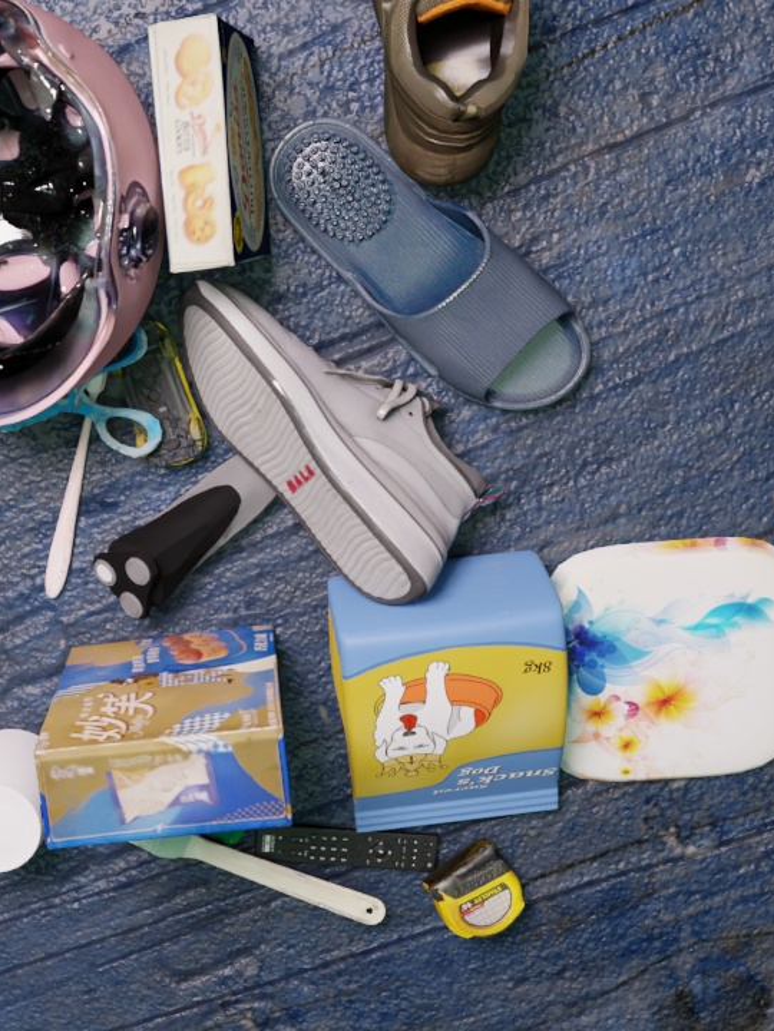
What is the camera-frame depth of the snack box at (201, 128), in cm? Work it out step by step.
Opposite edges: (198, 16), (221, 267)
Physical size across the line of sight ≈ 15.9 cm
Size in pixels = √((221 - 198)² + (267 - 16)²) = 252 px
Focal length ≈ 1320 px
Distance from the camera = focal length × physical size / size in pixels = 1320 × 15.9 / 252 = 83.3 cm
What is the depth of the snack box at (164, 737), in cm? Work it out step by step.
Opposite edges: (35, 744), (285, 744)
Physical size across the line of sight ≈ 16.9 cm
Size in pixels = 285 - 35 = 250 px
Distance from the camera = focal length × physical size / size in pixels = 1320 × 16.9 / 250 = 89.2 cm
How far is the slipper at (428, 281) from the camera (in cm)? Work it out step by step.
Opposite edges: (286, 136), (566, 397)
Physical size across the line of sight ≈ 25.5 cm
Size in pixels = √((566 - 286)² + (397 - 136)²) = 383 px
Distance from the camera = focal length × physical size / size in pixels = 1320 × 25.5 / 383 = 87.9 cm
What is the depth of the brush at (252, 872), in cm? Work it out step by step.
Opposite edges: (146, 839), (385, 917)
Physical size across the line of sight ≈ 19.3 cm
Size in pixels = √((385 - 146)² + (917 - 839)²) = 251 px
Distance from the camera = focal length × physical size / size in pixels = 1320 × 19.3 / 251 = 101.5 cm
